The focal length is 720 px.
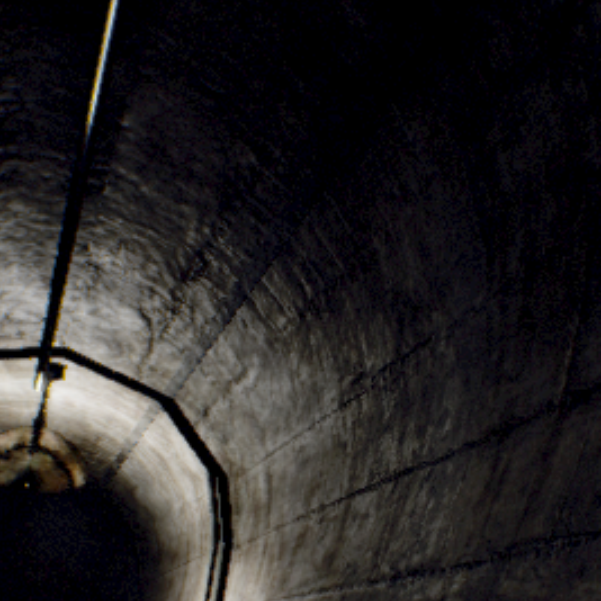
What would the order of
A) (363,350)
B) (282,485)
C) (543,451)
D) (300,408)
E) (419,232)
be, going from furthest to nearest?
1. (282,485)
2. (300,408)
3. (363,350)
4. (419,232)
5. (543,451)

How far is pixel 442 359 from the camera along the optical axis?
1700 millimetres

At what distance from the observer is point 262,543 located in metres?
2.81

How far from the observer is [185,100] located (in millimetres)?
1705

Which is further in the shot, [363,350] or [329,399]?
[329,399]

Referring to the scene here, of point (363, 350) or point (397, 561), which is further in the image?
point (363, 350)

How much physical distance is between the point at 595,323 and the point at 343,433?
1.06 metres

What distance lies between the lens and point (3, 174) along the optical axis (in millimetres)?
1974

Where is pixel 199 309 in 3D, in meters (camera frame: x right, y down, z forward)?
(-0.32, 0.05, 2.43)

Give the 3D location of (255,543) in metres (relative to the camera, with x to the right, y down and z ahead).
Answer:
(-0.18, 1.01, 2.89)

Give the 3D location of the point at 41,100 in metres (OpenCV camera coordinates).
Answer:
(-0.54, -0.41, 1.75)

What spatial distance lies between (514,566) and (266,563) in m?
1.57

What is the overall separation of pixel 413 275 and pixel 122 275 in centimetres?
106

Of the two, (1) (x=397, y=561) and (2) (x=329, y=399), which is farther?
(2) (x=329, y=399)

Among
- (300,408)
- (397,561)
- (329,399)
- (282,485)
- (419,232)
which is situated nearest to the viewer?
(419,232)

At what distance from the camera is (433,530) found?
1.67 m

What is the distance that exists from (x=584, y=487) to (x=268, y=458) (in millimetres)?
1625

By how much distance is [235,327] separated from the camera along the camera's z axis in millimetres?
2403

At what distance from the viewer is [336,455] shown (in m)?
2.23

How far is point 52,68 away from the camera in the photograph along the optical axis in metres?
1.67

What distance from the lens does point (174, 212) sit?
6.76ft

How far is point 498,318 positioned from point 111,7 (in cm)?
89

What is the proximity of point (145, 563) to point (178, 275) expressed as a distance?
3.31m
